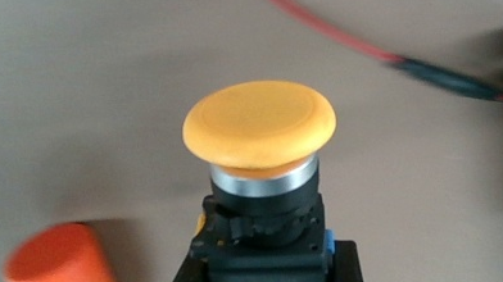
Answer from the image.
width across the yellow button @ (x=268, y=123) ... 3.8 cm
